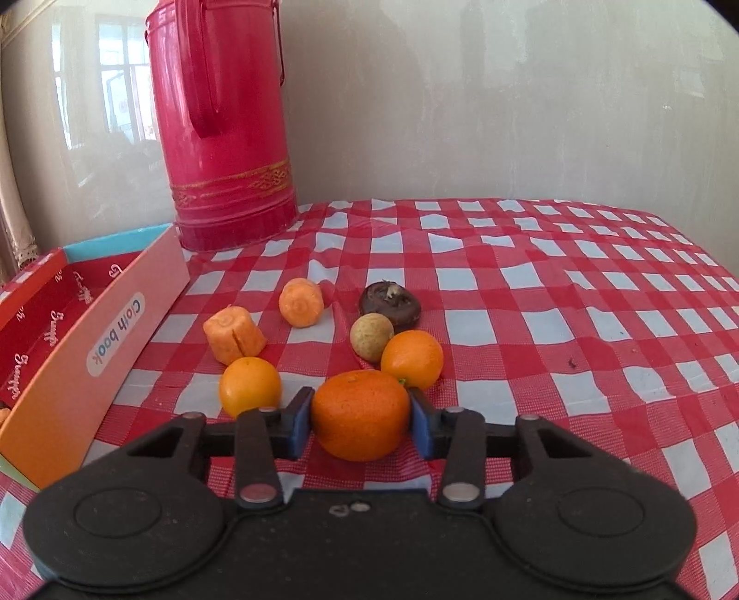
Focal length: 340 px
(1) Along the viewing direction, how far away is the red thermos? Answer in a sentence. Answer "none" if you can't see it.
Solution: It's about 27.2cm away.
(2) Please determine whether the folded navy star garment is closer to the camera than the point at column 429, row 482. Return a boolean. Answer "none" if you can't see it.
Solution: none
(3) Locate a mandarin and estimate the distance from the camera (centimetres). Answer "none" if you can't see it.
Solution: column 360, row 415, 11.3cm
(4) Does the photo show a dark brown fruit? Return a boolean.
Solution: True
